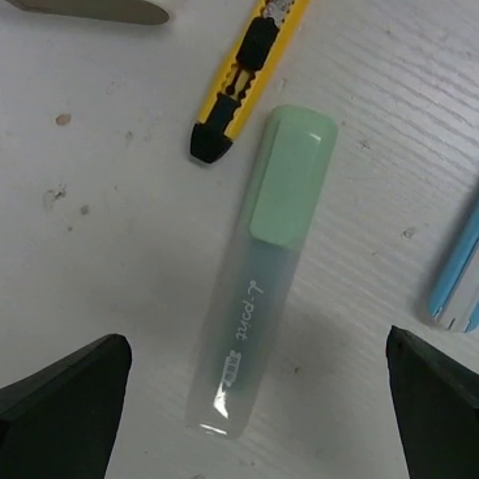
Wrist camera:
Question: How long is the pale green highlighter, measured along its longest visible side?
Answer: about 12.2 centimeters

Question: Any idea how wide the pale green highlighter is?
Answer: about 2.4 centimeters

